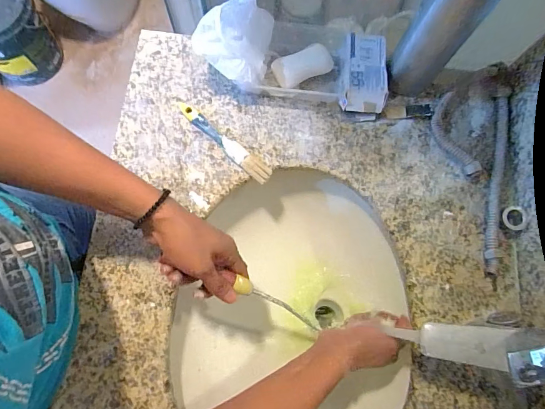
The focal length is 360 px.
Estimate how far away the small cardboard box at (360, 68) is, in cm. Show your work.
Edge pixels: (365, 34), (361, 112)
True size parallel to the image plane ≈ 12.0 cm
Apparent size = √((365 − 361)² + (112 − 34)²) = 78 px
Depth = focal length × true size ÷ apparent size = 360 × 12.0 ÷ 78 = 55.4 cm
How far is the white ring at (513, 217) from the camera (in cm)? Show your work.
Edge pixels: (514, 205), (514, 231)
True size parallel to the image plane ≈ 3.6 cm
Apparent size = 231 − 205 = 26 px
Depth = focal length × true size ÷ apparent size = 360 × 3.6 ÷ 26 = 49.8 cm
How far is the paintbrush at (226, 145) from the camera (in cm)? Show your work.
Edge pixels: (177, 100), (268, 178)
True size parallel to the image plane ≈ 17.7 cm
Apparent size = √((268 − 177)² + (178 − 100)²) = 120 px
Depth = focal length × true size ÷ apparent size = 360 × 17.7 ÷ 120 = 53.1 cm
